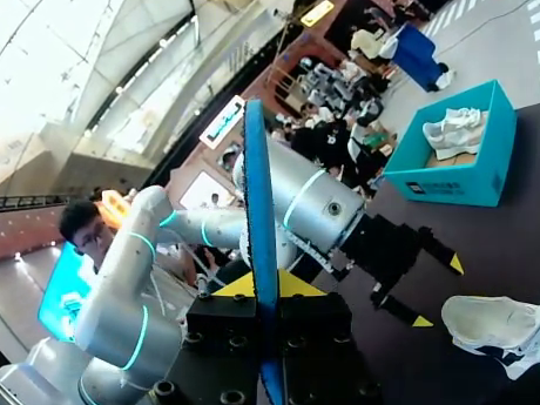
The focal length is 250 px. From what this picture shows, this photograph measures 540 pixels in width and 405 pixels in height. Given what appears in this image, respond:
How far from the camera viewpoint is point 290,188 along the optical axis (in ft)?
1.057

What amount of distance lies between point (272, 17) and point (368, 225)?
7.882 meters

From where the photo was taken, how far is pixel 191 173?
7.405 m

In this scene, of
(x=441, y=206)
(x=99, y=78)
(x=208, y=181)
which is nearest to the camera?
(x=441, y=206)

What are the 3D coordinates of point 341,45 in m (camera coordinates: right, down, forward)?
(2.007, -4.343, 5.677)

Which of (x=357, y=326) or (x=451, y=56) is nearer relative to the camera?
(x=357, y=326)

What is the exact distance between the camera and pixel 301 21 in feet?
17.372

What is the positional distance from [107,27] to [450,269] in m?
5.686

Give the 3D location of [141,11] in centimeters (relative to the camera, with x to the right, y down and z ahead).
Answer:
(-278.7, -399.7, 354.5)

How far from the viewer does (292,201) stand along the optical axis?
320mm

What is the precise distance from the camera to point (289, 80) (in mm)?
7095

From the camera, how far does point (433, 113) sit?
66.0 centimetres

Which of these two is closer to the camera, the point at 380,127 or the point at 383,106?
the point at 380,127

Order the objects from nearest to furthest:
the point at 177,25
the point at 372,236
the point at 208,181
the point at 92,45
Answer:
the point at 372,236, the point at 92,45, the point at 177,25, the point at 208,181

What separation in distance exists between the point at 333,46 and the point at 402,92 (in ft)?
11.226

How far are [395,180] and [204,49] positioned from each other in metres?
6.858

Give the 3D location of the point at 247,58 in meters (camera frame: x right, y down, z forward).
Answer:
(-0.744, -4.609, 6.941)

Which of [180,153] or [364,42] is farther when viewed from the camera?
[180,153]

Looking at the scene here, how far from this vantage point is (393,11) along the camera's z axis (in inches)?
173.78

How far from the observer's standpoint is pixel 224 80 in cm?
721.9

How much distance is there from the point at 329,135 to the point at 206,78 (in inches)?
222.36

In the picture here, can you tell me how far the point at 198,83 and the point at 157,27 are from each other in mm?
2130

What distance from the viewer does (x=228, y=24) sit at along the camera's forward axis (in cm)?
539.0
